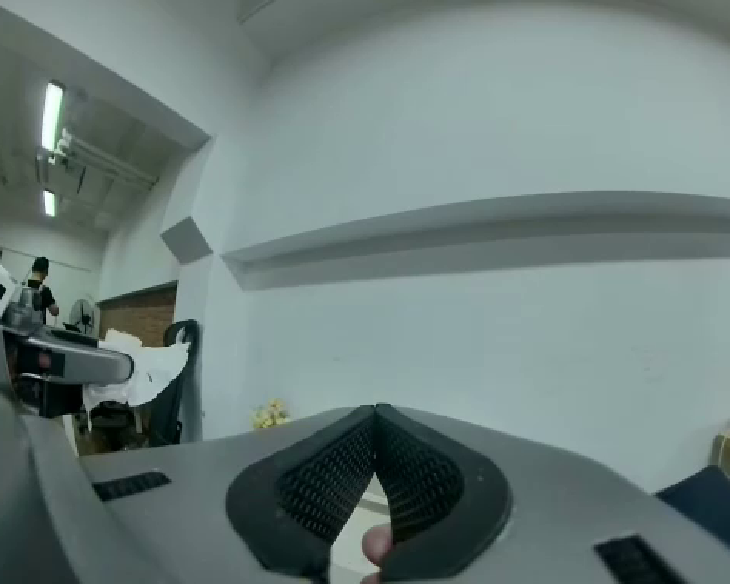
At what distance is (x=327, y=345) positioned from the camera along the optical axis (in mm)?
840

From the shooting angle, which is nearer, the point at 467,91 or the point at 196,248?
the point at 467,91

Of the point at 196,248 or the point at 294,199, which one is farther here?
the point at 196,248

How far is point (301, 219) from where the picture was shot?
2.587ft

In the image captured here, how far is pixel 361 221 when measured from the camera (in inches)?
27.22

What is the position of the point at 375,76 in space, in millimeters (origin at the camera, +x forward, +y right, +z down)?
(793, 35, -934)

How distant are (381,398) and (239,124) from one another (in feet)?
5.25

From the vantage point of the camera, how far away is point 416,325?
2.345 feet

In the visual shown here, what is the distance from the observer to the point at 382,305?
77.6 cm

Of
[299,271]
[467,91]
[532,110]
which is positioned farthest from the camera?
[299,271]

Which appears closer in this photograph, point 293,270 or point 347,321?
point 347,321

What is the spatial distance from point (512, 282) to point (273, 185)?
97.0 centimetres

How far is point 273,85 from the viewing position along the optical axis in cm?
118.3

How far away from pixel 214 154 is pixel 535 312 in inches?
58.82

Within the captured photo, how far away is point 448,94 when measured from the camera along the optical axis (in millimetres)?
625

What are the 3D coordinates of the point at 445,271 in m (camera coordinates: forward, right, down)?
(0.705, 0.254, -0.063)

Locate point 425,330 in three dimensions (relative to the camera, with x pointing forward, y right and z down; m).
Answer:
(0.699, 0.188, 0.120)

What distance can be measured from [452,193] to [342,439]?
0.63 metres

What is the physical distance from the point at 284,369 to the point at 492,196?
37.28 inches

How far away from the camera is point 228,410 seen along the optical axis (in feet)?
3.08

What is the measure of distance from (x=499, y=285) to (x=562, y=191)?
31.1 cm

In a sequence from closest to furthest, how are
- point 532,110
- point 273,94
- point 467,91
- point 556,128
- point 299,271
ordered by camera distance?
1. point 556,128
2. point 532,110
3. point 467,91
4. point 299,271
5. point 273,94

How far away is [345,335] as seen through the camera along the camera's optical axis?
81.7 centimetres
